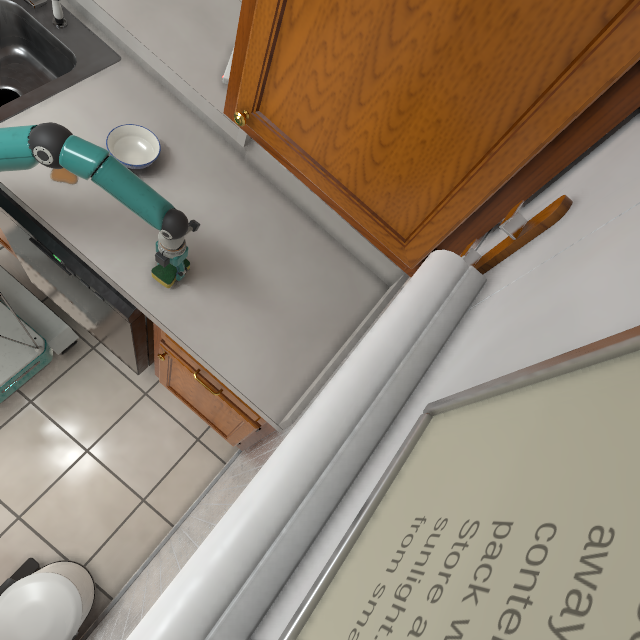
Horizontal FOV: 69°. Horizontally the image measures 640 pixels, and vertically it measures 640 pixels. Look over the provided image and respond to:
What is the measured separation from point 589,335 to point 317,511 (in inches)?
10.92

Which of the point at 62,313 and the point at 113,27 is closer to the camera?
the point at 113,27

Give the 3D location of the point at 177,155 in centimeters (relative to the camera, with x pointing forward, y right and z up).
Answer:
(147.8, -45.2, 52.2)

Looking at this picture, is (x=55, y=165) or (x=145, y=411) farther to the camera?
(x=145, y=411)

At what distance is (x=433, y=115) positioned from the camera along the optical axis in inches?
28.76

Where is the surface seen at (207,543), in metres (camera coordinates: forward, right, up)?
(0.408, -0.099, -0.196)

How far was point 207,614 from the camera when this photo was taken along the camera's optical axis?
37.4 centimetres

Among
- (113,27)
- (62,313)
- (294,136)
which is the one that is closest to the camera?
(294,136)

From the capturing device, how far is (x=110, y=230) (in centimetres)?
132.3

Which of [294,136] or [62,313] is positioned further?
[62,313]

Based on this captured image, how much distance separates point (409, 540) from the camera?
10.63 inches

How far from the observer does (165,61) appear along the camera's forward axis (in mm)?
1431

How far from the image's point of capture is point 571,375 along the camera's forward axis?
0.254 meters

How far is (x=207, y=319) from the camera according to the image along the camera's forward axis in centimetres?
131.9

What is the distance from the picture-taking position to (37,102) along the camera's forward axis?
138.8cm

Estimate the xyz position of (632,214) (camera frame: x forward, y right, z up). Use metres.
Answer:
(0.362, 0.243, 0.082)

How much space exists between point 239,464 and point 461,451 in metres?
1.461

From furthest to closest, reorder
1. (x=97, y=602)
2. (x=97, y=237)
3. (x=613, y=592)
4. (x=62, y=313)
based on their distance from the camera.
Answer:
(x=62, y=313) → (x=97, y=602) → (x=97, y=237) → (x=613, y=592)

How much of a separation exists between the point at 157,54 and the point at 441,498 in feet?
5.198

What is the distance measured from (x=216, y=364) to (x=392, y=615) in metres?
1.100

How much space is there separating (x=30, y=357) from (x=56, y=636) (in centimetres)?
92.9

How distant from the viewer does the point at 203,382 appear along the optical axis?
1382 millimetres

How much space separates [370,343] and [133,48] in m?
1.446
